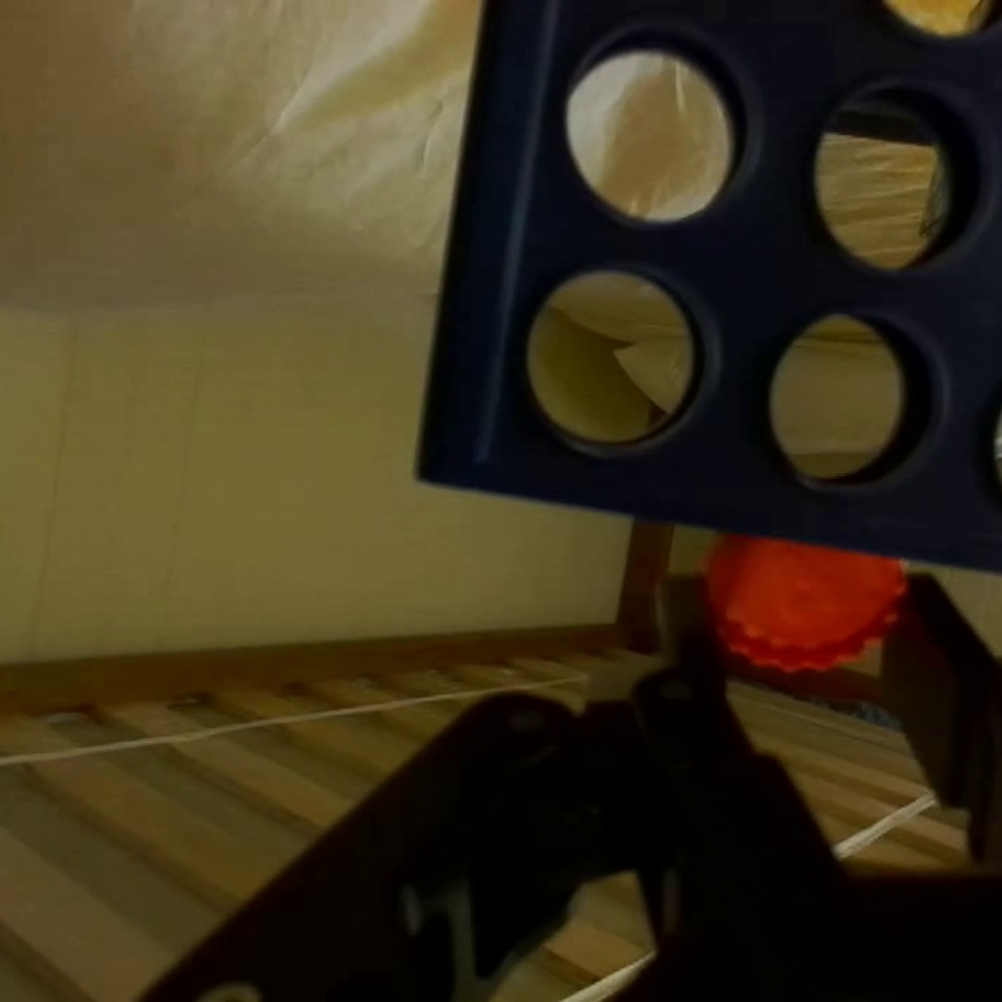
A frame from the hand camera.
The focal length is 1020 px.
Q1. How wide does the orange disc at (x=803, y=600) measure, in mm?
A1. Approx. 19 mm

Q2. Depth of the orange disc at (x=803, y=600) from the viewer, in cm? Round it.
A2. Approx. 16 cm

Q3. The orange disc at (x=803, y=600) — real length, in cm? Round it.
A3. Approx. 3 cm

